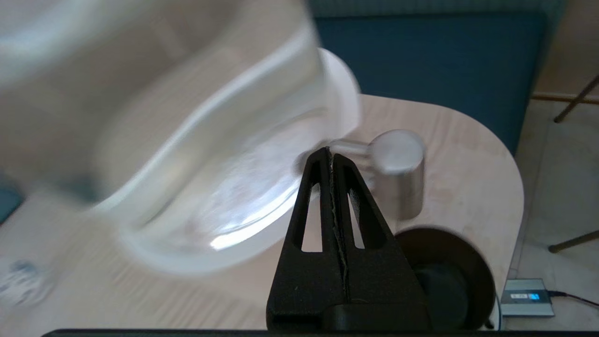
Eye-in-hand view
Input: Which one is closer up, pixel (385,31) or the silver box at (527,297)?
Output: The silver box at (527,297).
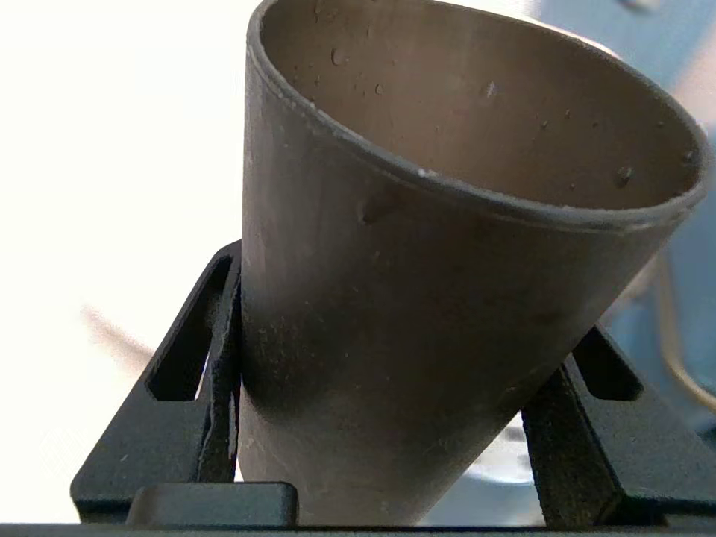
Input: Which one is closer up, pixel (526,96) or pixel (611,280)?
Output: Pixel (611,280).
